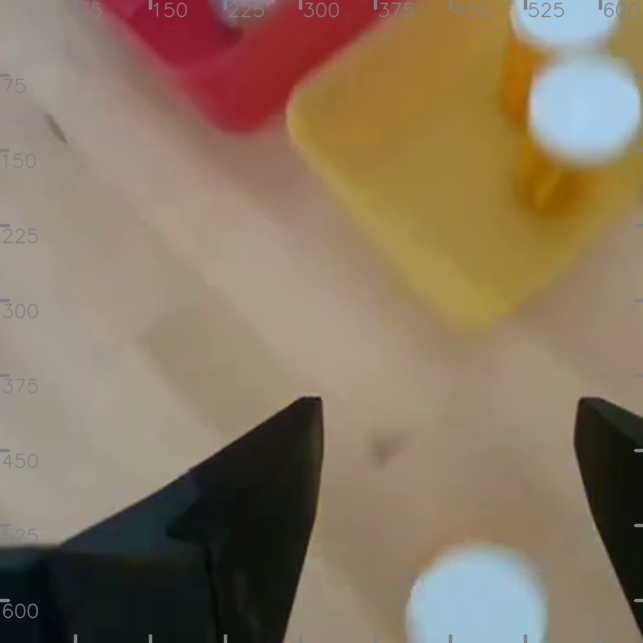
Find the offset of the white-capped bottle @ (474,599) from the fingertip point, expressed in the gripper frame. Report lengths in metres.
Right 0.012 m, down 0.098 m, forward 0.052 m
